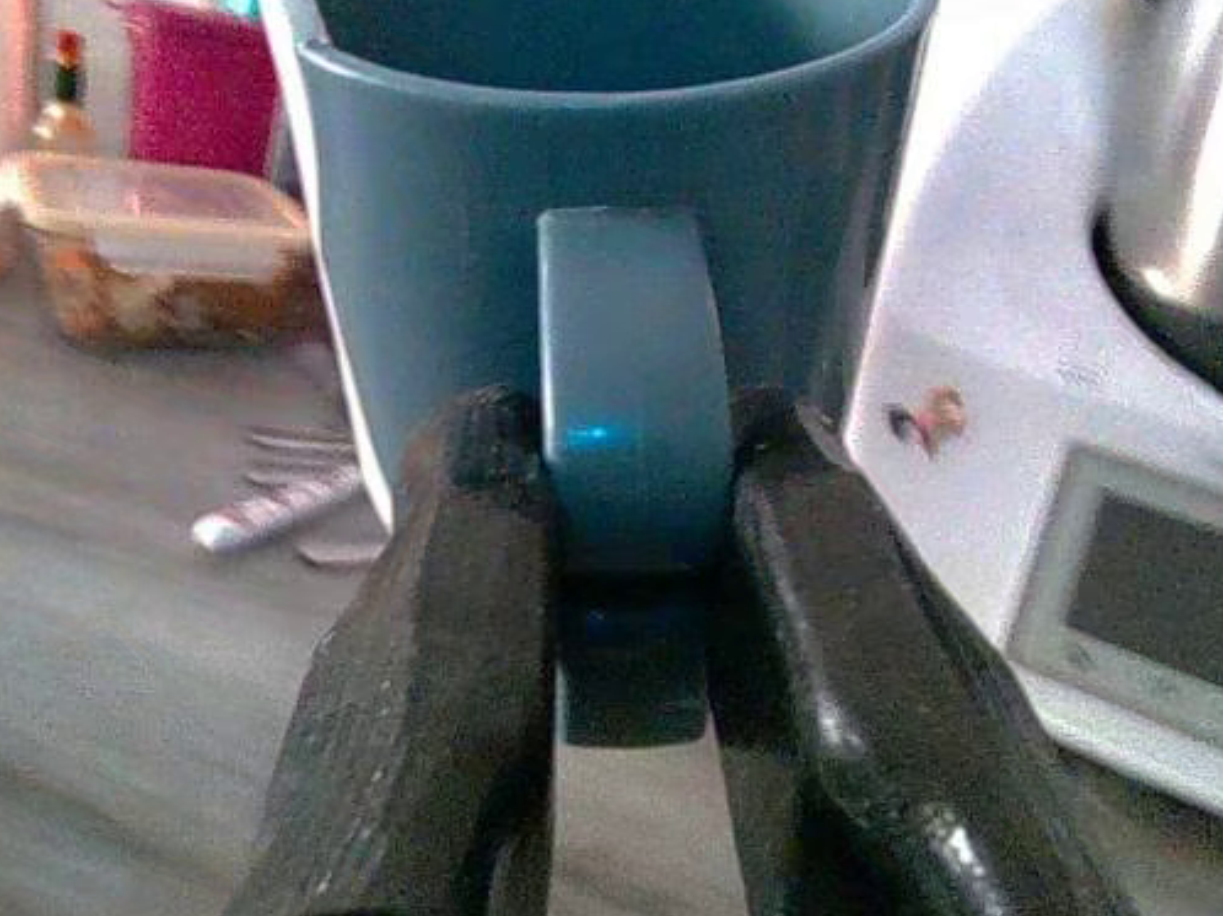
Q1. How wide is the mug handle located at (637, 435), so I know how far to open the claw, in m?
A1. 0.015 m.

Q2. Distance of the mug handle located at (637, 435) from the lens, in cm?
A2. 7.7 cm.

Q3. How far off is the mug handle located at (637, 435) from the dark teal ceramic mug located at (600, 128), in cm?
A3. 3.1 cm.

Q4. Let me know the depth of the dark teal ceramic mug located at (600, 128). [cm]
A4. 9.1 cm.

